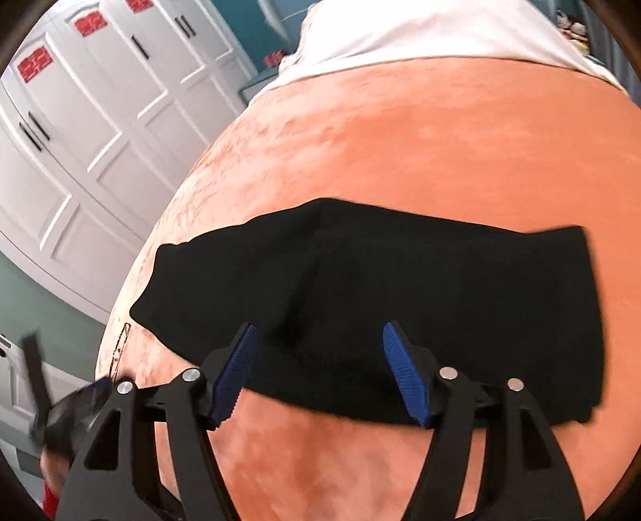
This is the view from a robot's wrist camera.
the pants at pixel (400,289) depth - 8.5 inches
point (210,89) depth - 51.4 inches
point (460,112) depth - 13.5 inches
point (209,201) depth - 19.3 inches
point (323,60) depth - 31.7 inches
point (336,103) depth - 21.2 inches
